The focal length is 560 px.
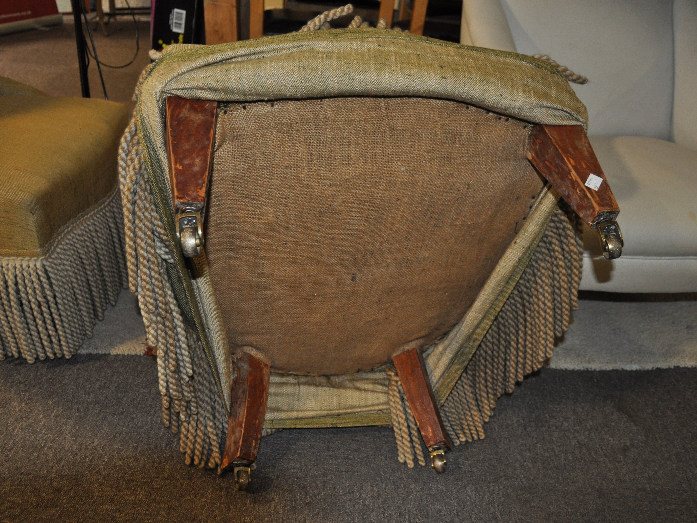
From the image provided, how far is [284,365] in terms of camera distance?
94cm

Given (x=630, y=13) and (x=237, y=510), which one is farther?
(x=630, y=13)

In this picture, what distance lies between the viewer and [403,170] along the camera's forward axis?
2.13 ft

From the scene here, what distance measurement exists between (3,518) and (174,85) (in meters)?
0.77

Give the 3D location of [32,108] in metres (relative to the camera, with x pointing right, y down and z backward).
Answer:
(-0.72, -0.35, -1.29)

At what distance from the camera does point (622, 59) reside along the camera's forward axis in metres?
1.49

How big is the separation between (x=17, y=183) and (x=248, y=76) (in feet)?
2.24

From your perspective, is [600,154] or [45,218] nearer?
[45,218]

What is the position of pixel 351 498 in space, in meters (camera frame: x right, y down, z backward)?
(0.01, 0.40, -0.96)

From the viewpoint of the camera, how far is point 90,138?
1228 millimetres

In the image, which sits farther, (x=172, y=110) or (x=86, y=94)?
(x=86, y=94)

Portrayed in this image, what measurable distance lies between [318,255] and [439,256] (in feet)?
0.56

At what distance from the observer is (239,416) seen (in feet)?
2.95

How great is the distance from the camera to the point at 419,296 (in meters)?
0.84

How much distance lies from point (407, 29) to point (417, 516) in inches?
75.2

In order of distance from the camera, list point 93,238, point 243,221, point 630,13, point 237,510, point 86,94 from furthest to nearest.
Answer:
1. point 86,94
2. point 630,13
3. point 93,238
4. point 237,510
5. point 243,221

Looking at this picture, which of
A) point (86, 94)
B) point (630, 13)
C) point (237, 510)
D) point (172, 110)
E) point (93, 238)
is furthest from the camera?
point (86, 94)

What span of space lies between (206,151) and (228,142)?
0.20ft

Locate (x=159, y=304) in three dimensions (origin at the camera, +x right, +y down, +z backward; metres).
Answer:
(-0.25, 0.06, -0.74)

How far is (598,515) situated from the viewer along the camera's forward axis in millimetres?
956

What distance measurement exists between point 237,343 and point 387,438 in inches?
15.1

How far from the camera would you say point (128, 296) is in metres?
1.43

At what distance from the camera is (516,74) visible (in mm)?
606
